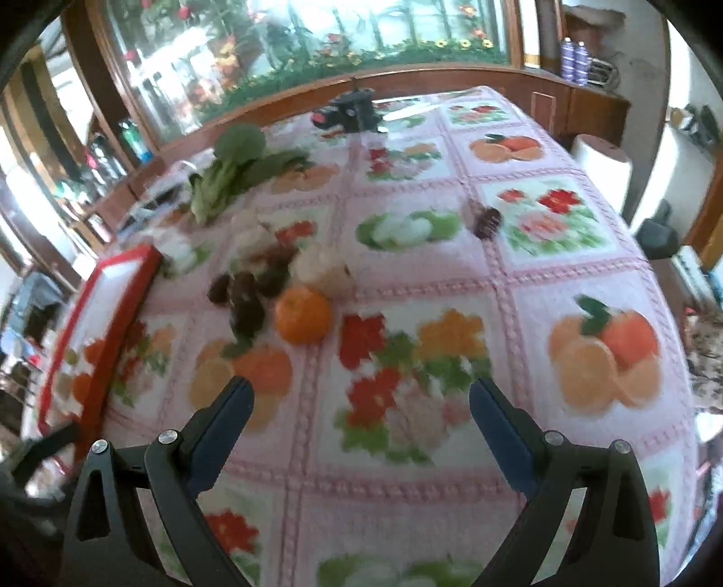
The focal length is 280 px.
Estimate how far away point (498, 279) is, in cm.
16.7
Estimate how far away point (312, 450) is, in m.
0.136
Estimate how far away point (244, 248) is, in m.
0.220
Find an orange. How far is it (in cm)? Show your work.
Position in the image: (302, 312)
Edges: (274, 314), (332, 314)
Size in pixels = 332 - 274 = 58 px
Actual size ~ 3.6 cm
Depth = focal length * actual size / size in pixels = 280 * 3.6 / 58 = 17.4 cm
